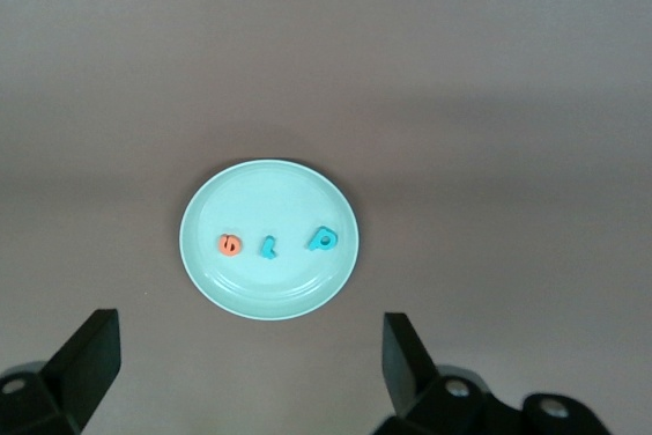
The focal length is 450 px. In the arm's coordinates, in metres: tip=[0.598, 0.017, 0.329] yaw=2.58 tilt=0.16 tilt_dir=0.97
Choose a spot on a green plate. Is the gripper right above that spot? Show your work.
Green plate: pixel (259, 205)
Where the gripper would land: (273, 131)
Offset right in the image ≈ -0.017 m
Offset up in the image ≈ -0.084 m
Image right, in the arm's axes = (cos(yaw), sin(yaw)) = (cos(2.58), sin(2.58)) = (-0.846, 0.533)
Image up, in the arm's axes = (-sin(yaw), cos(yaw)) = (-0.533, -0.846)
Move = offset right × image right + offset up × image up = -0.017 × (-0.846, 0.533) + (-0.084) × (-0.533, -0.846) = (0.059, 0.062) m
Goal = tip + move = (0.598, 0.017) + (0.059, 0.062) = (0.657, 0.079) m
Distance to move = √(0.059² + 0.062²) = 0.086 m
Lined up (within 0.02 m)? 0.086 ≥ 0.02, so no
